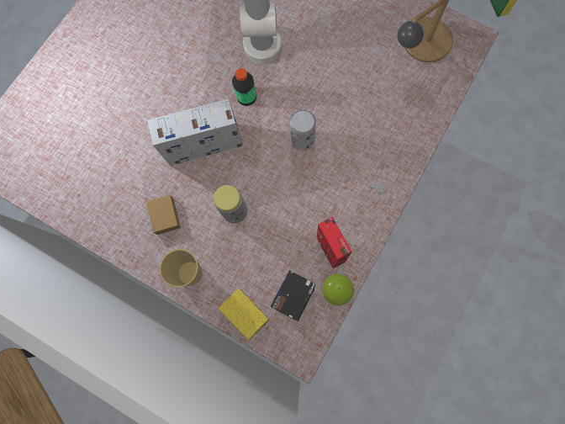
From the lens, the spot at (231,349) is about 163.0 cm away.
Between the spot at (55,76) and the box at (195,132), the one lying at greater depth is the spot at (55,76).
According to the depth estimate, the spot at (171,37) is 140.0 cm from the camera.
